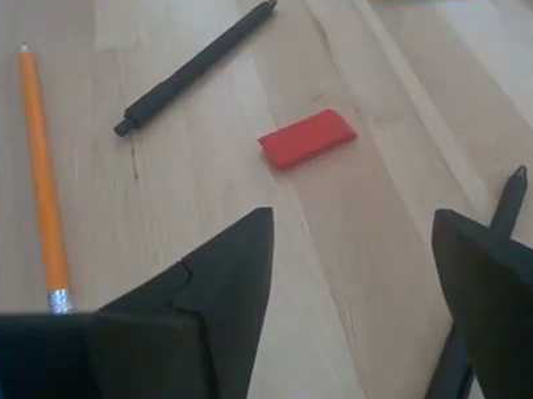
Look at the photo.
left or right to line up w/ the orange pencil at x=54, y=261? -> Left.
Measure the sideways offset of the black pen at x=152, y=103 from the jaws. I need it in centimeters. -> Best guess: 10 cm left.
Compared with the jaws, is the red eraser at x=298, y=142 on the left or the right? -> Confirmed: left.
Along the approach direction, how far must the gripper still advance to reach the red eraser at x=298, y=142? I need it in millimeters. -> About 113 mm along the axis.
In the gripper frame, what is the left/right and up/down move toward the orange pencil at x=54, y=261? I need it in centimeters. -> It's 12 cm left and 4 cm down.
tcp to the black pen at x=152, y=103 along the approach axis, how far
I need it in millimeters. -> It's 130 mm.
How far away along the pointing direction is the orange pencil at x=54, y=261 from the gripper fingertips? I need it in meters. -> About 0.05 m.
